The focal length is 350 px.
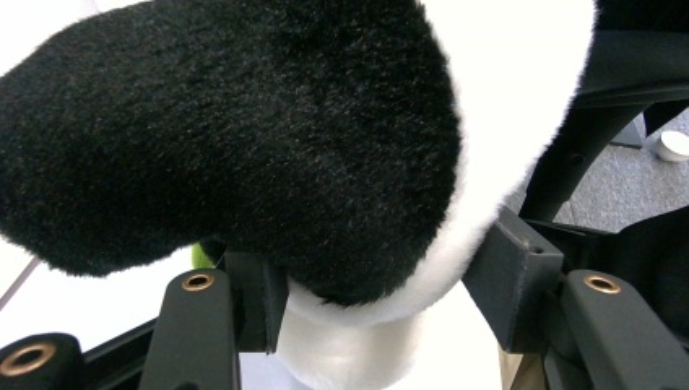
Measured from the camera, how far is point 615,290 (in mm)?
65

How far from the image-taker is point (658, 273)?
11.64 inches

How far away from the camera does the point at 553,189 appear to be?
1.631ft

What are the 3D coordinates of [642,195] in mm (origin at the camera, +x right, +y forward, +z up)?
(953, 1118, -2)

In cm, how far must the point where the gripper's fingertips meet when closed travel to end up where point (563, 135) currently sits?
40.2

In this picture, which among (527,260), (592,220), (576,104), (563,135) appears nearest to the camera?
(527,260)

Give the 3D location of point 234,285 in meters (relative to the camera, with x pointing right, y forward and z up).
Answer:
(-0.023, 0.073, -0.019)

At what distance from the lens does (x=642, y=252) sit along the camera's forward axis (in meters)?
0.32

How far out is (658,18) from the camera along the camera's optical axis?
37.9 cm

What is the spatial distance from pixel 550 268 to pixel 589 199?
1.27m

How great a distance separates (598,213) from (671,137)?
1.375ft

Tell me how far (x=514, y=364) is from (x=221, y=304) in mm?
365

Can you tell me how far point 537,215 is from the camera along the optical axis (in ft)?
1.78

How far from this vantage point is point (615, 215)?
1077mm

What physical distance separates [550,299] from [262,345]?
0.06 m

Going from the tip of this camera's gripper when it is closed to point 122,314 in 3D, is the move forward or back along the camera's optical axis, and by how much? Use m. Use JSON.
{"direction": "forward", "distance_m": 0.114}

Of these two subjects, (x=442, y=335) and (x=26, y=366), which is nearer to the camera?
(x=26, y=366)

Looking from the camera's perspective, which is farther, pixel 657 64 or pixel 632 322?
pixel 657 64

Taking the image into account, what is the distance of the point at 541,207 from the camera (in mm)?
527

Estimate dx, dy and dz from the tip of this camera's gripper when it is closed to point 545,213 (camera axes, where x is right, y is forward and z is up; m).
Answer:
(0.297, 0.423, -0.021)

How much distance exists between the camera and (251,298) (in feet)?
0.24

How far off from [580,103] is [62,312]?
440 millimetres

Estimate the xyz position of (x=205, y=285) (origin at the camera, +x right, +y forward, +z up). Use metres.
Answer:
(-0.027, 0.067, -0.017)

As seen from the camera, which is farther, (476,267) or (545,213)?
(545,213)

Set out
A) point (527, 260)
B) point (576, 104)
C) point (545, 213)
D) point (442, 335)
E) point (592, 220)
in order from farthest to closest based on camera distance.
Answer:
point (592, 220) → point (545, 213) → point (576, 104) → point (442, 335) → point (527, 260)

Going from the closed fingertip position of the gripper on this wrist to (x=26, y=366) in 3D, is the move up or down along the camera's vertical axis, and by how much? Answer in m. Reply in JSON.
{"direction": "down", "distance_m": 0.017}

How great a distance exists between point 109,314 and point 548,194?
53.3cm
